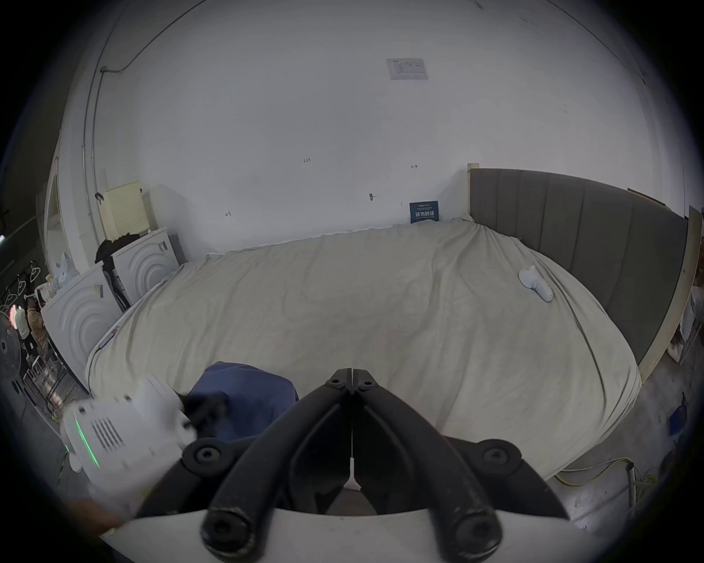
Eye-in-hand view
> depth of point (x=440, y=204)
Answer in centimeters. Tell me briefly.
Point (x=440, y=204) has a depth from the camera of 113.9cm.
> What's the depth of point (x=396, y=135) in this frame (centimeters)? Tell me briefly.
Point (x=396, y=135) appears at a camera distance of 97.2cm.
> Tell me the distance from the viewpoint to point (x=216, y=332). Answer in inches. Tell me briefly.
The camera is separated from point (x=216, y=332) by 18.8in.
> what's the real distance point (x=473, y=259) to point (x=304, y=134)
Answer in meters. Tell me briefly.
Going straight from point (x=473, y=259) to point (x=304, y=134) covers 1.097m.
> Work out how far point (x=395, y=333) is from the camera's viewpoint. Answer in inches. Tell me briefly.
The camera sees point (x=395, y=333) at a depth of 15.8in.
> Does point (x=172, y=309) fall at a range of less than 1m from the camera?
Yes.
